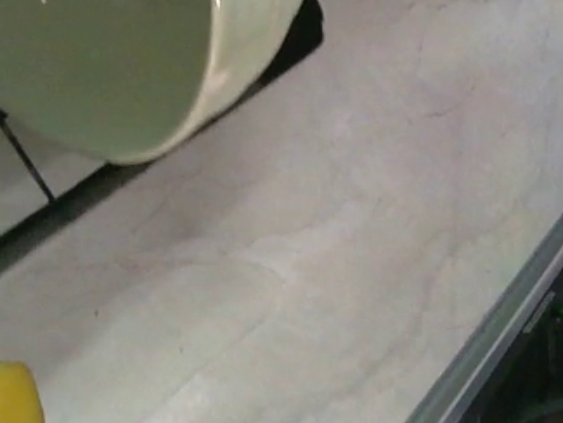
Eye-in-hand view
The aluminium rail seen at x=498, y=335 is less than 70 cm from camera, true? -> yes
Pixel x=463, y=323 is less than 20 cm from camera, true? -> no
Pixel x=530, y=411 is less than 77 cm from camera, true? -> yes
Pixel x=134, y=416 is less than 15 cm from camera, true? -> no
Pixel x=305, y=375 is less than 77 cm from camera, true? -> yes
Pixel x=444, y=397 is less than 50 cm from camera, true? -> yes
